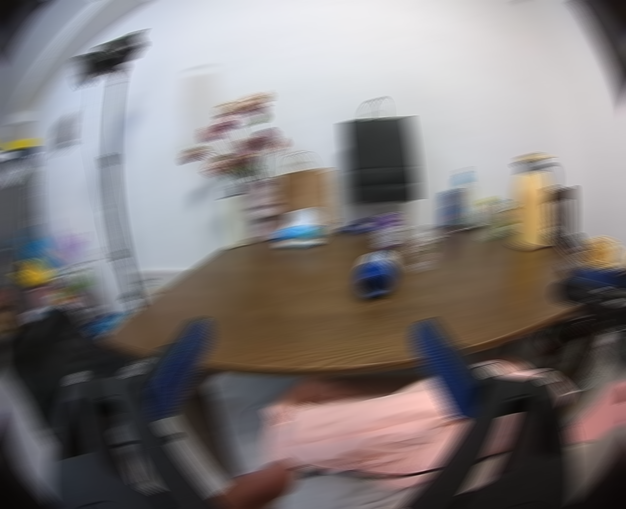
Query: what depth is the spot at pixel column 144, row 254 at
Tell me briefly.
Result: It's about 1123 millimeters away.
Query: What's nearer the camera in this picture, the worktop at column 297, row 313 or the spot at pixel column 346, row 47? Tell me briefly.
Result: The worktop at column 297, row 313, by the look of it.
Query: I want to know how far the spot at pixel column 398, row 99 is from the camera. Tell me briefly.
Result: I'd say 846 millimeters.
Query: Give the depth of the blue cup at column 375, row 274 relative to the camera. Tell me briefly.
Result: 380 millimeters or so.
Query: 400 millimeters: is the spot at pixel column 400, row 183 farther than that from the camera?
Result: yes
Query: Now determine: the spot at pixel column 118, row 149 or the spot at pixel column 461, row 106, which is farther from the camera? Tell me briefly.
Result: The spot at pixel column 118, row 149 is deeper.
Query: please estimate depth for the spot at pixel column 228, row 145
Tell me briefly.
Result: 945 millimeters.
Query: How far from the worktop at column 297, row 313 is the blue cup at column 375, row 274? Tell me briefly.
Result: Best guess: 141 millimeters.
